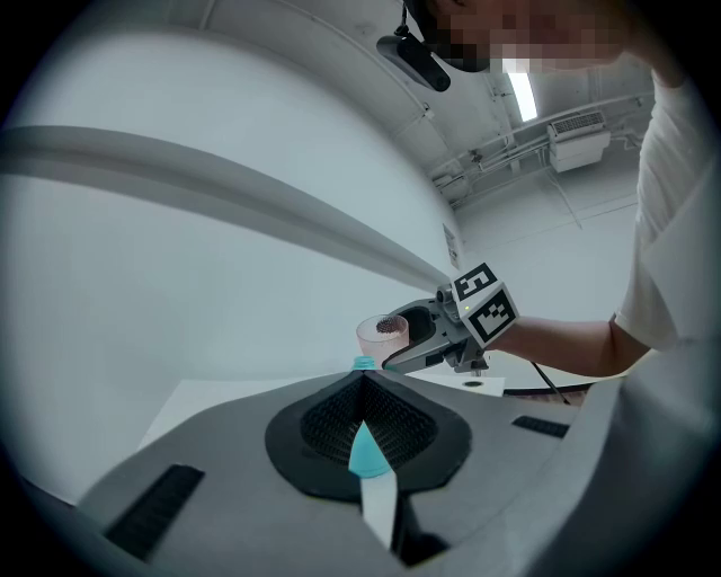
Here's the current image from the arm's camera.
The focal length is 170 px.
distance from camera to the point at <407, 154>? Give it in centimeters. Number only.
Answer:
172.5
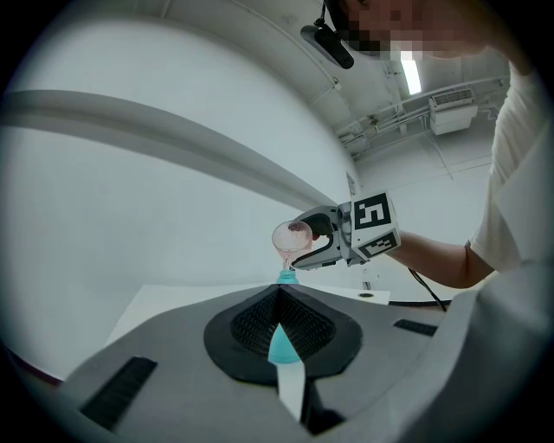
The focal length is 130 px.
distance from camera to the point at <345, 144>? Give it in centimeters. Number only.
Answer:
225.8
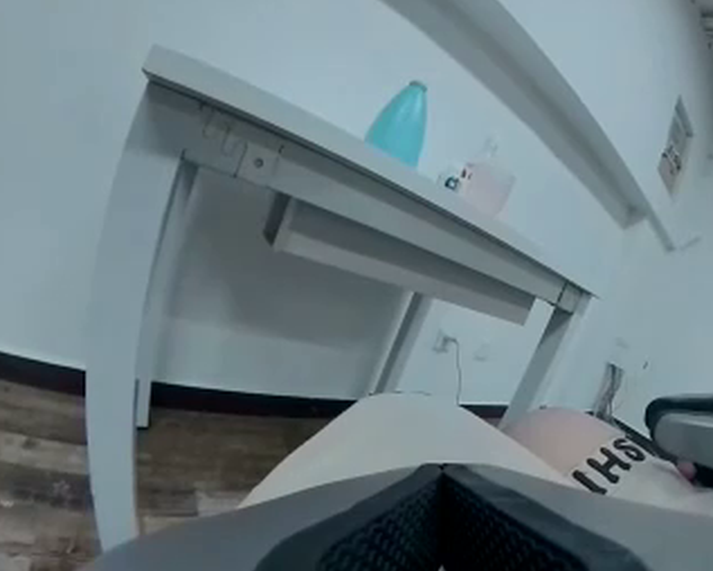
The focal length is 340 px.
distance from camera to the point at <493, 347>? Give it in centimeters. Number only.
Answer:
146.5
